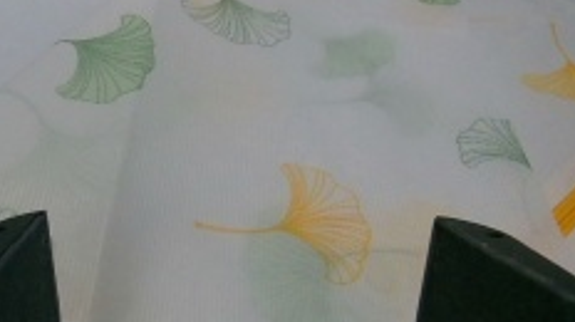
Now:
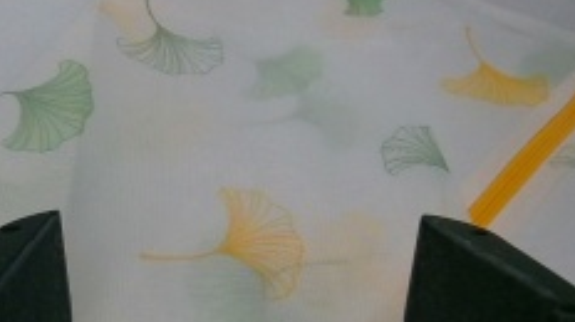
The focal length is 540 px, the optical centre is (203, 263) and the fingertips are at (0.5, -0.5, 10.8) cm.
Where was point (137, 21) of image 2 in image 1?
out of view
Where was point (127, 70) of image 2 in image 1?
[191, 33]
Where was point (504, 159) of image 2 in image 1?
out of view
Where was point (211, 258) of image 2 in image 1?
[271, 235]
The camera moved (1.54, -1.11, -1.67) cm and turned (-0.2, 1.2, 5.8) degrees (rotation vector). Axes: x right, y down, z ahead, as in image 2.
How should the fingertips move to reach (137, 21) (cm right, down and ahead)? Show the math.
In image 1: out of view, so can't triangulate
Estimated depth ≈ 30.6 cm
Right of the camera = (x − centre x) × depth / focal length = (137 − 203) × 30.6 / 540 = -3.7 cm
Down from the camera = (y − centre y) × depth / focal length = (21 − 263) × 30.6 / 540 = -13.7 cm
Offset = (right, down, depth) − fingertips = (-3.7, -13.7, 30.6) − (0.5, -0.5, 10.8) = (-4.2, -13.2, 19.8) cm
Between the fingers? no
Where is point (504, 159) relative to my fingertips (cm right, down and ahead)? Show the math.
In image 1: out of view, so can't triangulate
Estimated depth ≈ 24.0 cm
Right of the camera = (x − centre x) × depth / focal length = (504 − 203) × 24.0 / 540 = 13.4 cm
Down from the camera = (y − centre y) × depth / focal length = (159 − 263) × 24.0 / 540 = -4.6 cm
Offset = (right, down, depth) − fingertips = (13.4, -4.6, 24.0) − (0.5, -0.5, 10.8) = (12.9, -4.1, 13.2) cm
Between the fingers? no
